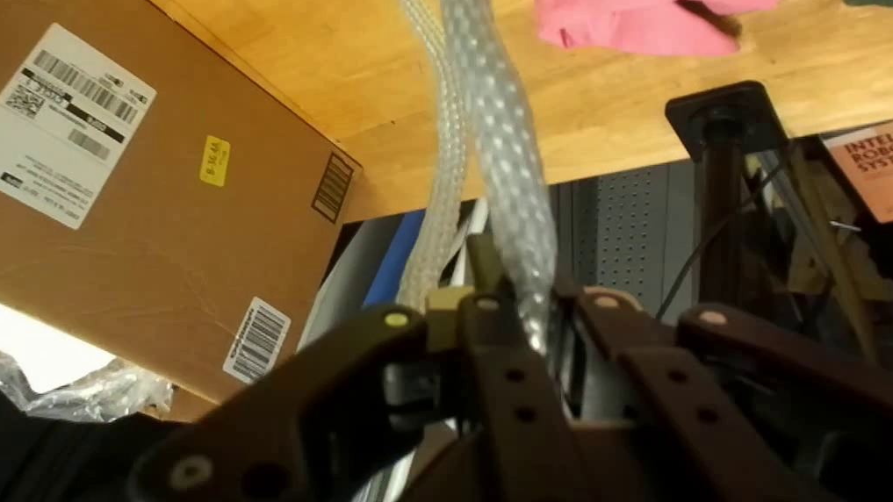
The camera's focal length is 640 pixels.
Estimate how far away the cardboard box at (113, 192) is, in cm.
60.6
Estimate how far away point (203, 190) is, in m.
0.620
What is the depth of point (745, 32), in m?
0.475
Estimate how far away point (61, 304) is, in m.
0.512
